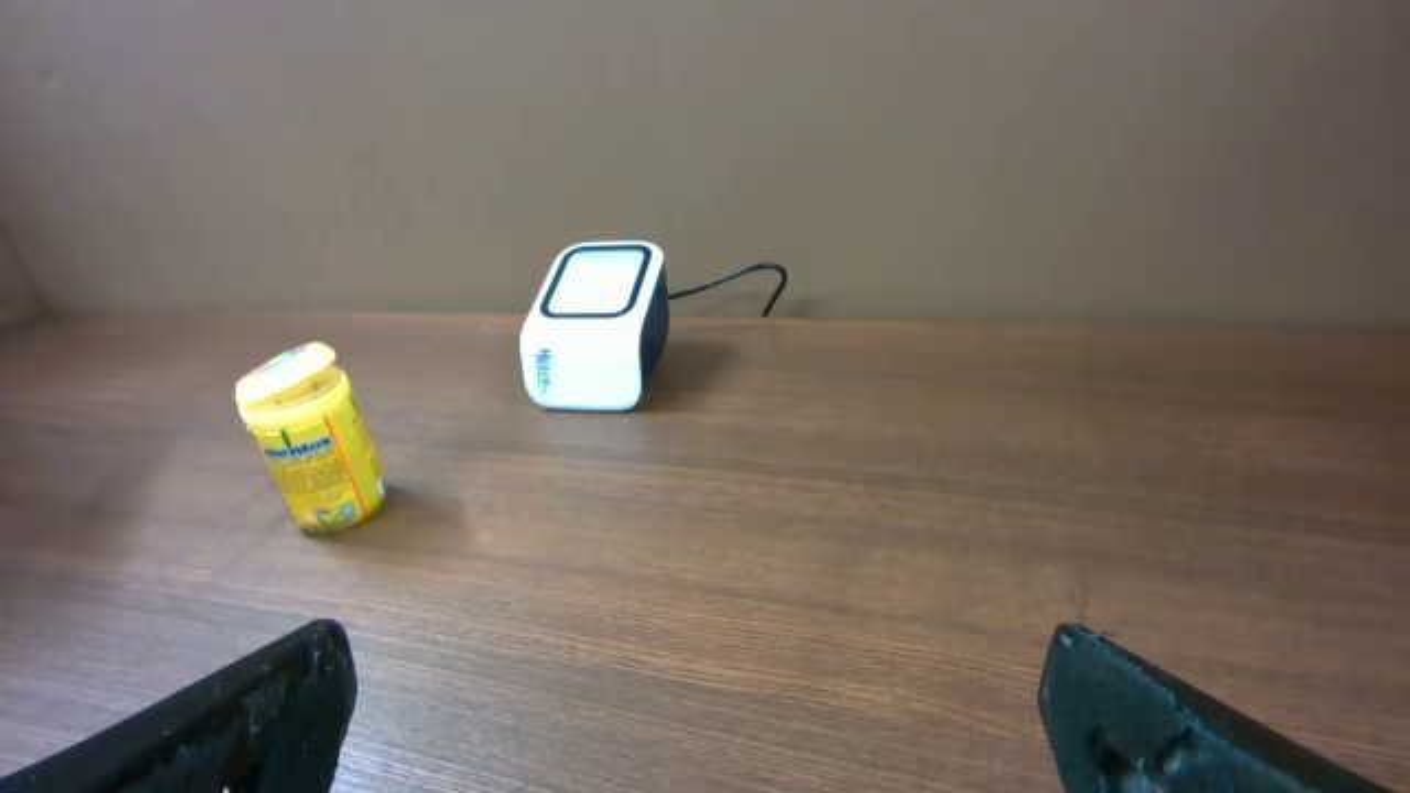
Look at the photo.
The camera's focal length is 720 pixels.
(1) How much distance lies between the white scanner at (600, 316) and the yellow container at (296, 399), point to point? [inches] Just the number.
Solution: 7.9
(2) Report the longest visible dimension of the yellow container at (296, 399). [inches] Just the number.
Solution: 4.0
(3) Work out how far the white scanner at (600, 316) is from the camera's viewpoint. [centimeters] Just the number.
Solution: 50.5
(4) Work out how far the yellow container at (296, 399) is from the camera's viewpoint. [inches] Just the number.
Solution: 15.1
